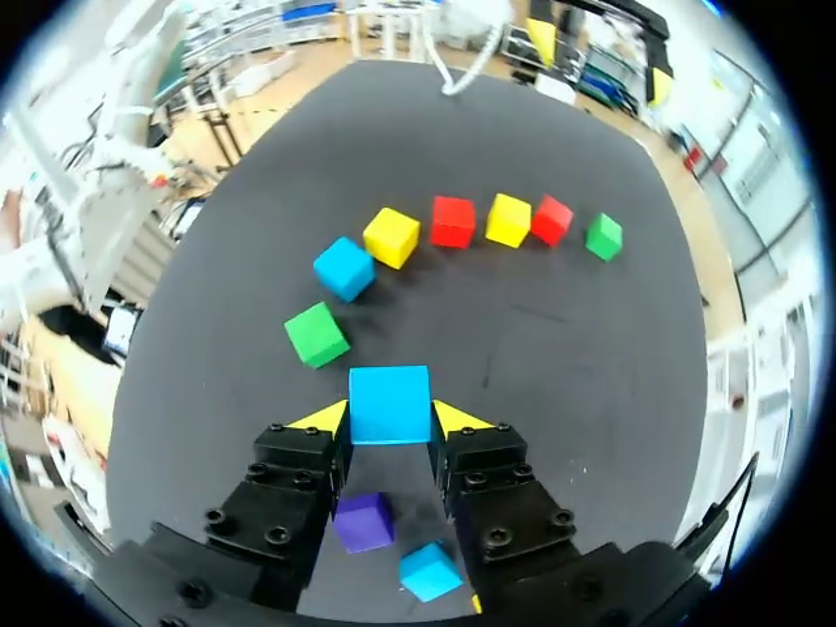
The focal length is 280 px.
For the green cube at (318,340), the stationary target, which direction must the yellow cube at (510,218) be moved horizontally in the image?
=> left
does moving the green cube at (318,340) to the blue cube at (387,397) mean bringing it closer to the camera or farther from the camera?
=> closer
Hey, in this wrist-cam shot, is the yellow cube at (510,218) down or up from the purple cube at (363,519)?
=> up
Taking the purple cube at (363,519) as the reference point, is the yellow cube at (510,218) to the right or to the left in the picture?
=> right
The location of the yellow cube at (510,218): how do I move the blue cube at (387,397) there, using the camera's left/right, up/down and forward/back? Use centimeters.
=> 9.4 cm right, 10.5 cm up, 10.5 cm forward
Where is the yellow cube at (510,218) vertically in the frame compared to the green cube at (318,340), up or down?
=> up
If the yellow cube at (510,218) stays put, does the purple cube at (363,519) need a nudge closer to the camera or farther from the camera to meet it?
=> farther
